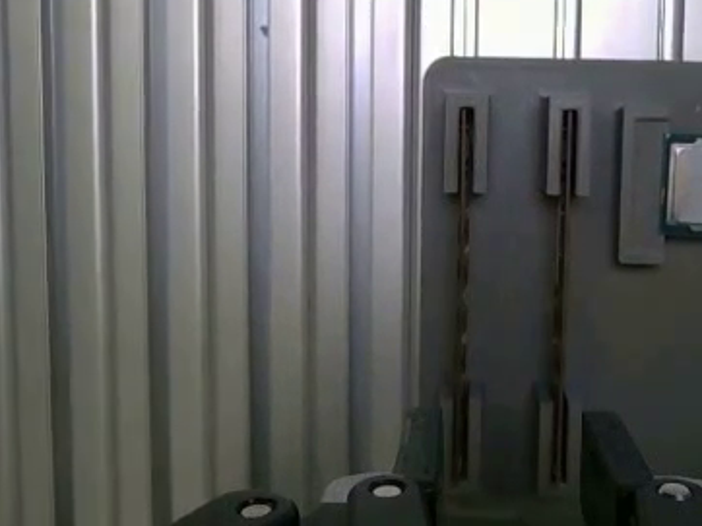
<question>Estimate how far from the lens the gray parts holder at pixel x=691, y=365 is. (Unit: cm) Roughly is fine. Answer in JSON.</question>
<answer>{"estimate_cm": 28}</answer>
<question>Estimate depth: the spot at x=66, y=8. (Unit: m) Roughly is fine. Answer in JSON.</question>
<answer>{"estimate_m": 0.30}</answer>
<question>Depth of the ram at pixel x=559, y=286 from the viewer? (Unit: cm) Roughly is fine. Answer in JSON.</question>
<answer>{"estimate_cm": 28}</answer>
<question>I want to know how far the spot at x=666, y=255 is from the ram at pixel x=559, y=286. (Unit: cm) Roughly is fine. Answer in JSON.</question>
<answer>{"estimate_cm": 4}</answer>
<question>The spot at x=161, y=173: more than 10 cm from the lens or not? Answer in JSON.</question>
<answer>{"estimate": true}</answer>
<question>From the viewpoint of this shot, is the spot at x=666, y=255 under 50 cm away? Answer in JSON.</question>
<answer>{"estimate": true}</answer>
